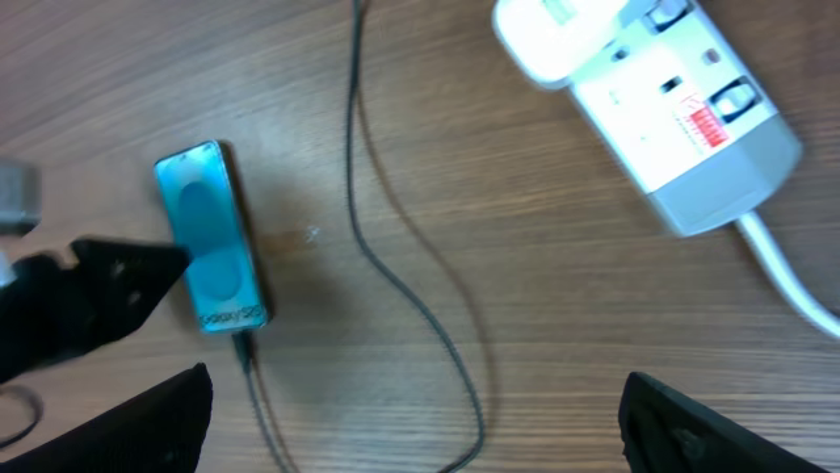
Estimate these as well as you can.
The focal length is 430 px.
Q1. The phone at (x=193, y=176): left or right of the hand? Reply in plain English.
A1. Aligning the TCP with the phone at (x=193, y=176) requires a shift to the left.

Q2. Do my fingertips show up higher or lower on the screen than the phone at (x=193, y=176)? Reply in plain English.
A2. In the image, the fingertips appear lower than the phone at (x=193, y=176).

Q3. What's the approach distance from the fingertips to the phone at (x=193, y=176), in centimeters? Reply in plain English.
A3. Measured along the approach axis, the fingertips are short of the phone at (x=193, y=176) by 24.0 cm.

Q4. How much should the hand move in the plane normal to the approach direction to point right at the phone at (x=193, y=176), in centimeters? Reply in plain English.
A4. The in-plane displacement from the gripper axis to the phone at (x=193, y=176) amounts to 17.1 cm left and 2.3 cm down.

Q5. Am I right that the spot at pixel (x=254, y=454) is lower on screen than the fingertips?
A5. Yes.

